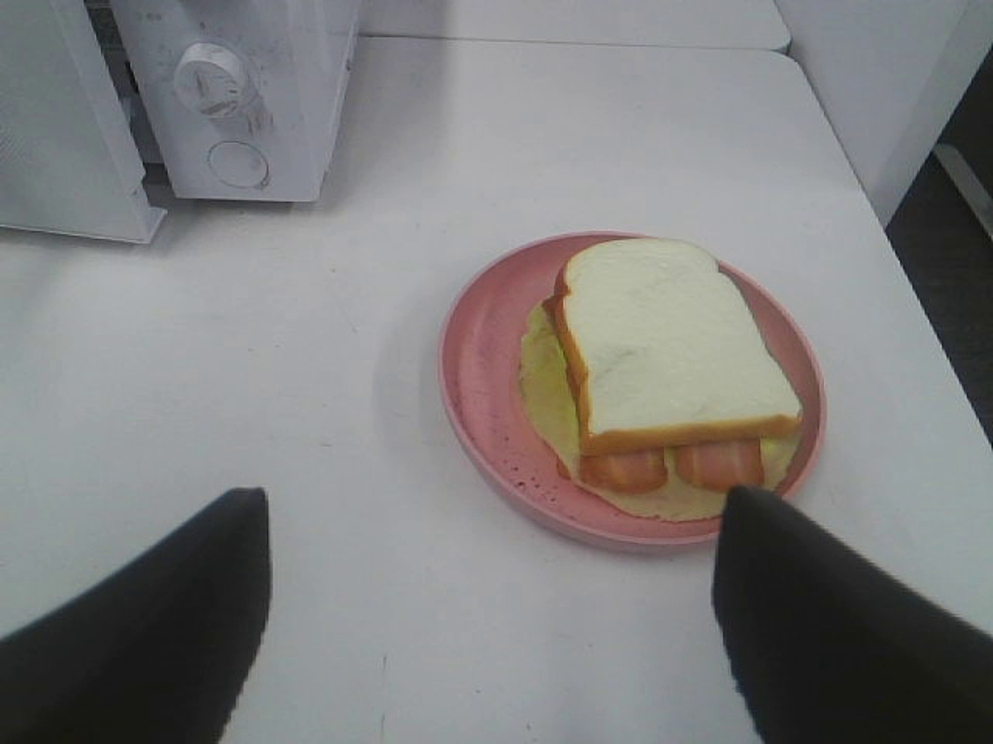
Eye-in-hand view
Q: right shift needed to reach the small round button at 236,163?
A: no
Q: By how much should the gripper move forward to bring its tips level with the pink plate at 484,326? No need to be exact.
A: about 13 inches
Q: teleop check: sideways distance from claw to the microwave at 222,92? No need to be exact.
A: left: 6 inches
Q: Compared with the jaws, is the sandwich on the left or the right?
A: right
